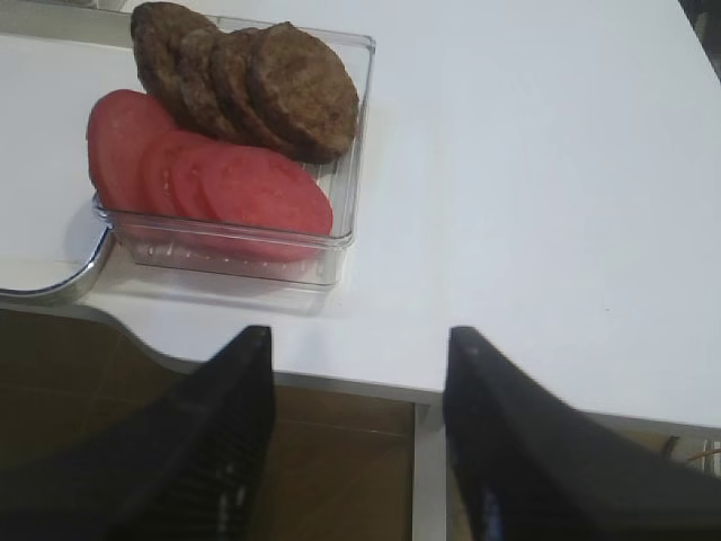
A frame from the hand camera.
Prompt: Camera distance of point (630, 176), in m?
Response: approximately 0.400 meters

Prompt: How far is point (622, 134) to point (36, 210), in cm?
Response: approximately 41.4 centimeters

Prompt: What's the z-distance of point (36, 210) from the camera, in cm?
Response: approximately 33.5 centimeters

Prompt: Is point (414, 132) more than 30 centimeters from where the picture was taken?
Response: yes

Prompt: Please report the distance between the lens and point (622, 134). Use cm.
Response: approximately 42.8 centimeters

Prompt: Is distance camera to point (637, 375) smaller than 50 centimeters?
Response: yes

